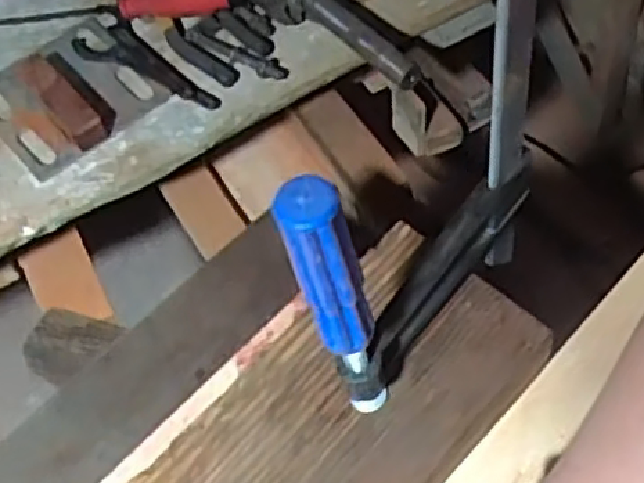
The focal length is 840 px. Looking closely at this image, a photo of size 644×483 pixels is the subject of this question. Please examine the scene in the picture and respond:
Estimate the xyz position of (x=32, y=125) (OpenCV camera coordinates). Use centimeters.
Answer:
(-25.4, -10.3, 78.0)

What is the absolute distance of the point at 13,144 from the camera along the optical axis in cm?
77.1

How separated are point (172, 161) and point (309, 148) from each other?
225mm

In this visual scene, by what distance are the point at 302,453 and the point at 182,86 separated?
44.0cm

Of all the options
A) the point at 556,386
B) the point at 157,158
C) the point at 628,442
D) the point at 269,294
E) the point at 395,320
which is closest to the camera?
the point at 628,442

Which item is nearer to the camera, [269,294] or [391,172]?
[269,294]

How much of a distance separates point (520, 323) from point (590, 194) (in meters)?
1.013

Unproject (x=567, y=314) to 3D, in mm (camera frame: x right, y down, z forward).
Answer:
(412, 124, 1367)

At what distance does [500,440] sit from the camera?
464 millimetres

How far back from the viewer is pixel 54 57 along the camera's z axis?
82.3 cm

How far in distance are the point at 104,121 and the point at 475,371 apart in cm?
46.6

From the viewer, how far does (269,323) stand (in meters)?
0.534

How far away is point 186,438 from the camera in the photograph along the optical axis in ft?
1.476

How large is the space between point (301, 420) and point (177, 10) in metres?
0.484

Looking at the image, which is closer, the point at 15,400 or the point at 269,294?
the point at 269,294

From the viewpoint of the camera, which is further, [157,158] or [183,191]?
[183,191]

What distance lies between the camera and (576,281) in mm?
1383

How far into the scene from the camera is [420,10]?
2.700 ft

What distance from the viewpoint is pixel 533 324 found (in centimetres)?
45.7

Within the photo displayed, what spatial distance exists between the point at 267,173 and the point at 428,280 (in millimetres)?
533

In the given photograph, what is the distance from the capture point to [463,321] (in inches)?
18.37

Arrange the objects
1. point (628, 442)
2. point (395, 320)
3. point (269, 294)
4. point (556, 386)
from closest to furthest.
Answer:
point (628, 442)
point (395, 320)
point (556, 386)
point (269, 294)

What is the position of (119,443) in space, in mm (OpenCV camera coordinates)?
(-117, 118, 503)
